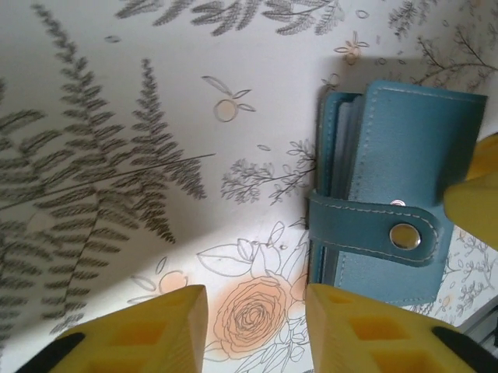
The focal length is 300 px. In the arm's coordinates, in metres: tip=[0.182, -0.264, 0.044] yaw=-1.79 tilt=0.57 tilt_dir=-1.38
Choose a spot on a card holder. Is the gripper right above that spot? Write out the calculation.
Card holder: pixel (397, 143)
Where the gripper would land: (216, 258)
Gap right in the image: about 0.071 m
Gap up in the image: about 0.043 m
Image right, in the arm's axes = (cos(yaw), sin(yaw)) = (cos(-1.79), sin(-1.79)) = (-0.217, -0.976)
Image up, in the arm's axes = (-sin(yaw), cos(yaw)) = (0.976, -0.217)
Move = gap right * image right + gap up * image up = 0.071 * (-0.217, -0.976) + 0.043 * (0.976, -0.217) = (0.027, -0.079) m
Target = tip + move = (0.182, -0.264) + (0.027, -0.079) = (0.209, -0.343) m
Length of the move = sqrt(0.027^2 + (-0.079)^2) = 0.083 m
Lined up (within 0.02 m)? 0.083 >= 0.02, so no
